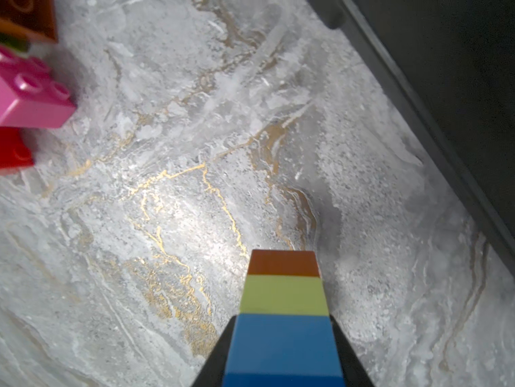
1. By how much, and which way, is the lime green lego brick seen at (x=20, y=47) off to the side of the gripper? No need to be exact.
15cm left
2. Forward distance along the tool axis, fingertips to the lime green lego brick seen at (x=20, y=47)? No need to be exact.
~9cm
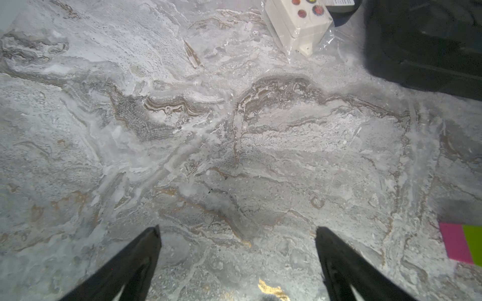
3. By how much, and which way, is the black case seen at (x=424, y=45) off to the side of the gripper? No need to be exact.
19cm right
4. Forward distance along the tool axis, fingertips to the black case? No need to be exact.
~13cm
